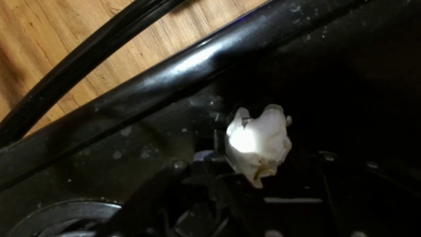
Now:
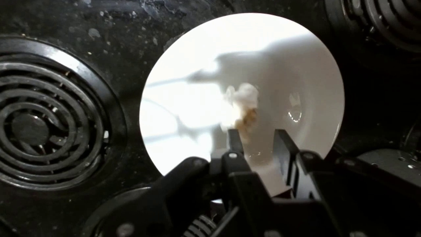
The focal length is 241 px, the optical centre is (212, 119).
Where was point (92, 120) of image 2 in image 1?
out of view
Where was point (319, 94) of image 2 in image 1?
out of view
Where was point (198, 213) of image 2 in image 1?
on the gripper
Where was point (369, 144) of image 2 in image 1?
out of view
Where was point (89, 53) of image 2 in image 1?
hidden
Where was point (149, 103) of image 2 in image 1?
out of view
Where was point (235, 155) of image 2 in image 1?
on the gripper
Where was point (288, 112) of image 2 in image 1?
out of view
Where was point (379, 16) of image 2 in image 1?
out of view
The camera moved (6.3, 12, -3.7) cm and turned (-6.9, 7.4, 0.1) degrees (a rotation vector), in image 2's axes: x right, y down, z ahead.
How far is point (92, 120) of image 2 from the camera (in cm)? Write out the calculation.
In image 1: out of view, so can't triangulate
Depth: about 25.7 cm
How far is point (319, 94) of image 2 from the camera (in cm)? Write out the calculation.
In image 1: out of view, so can't triangulate
Depth: about 26.7 cm
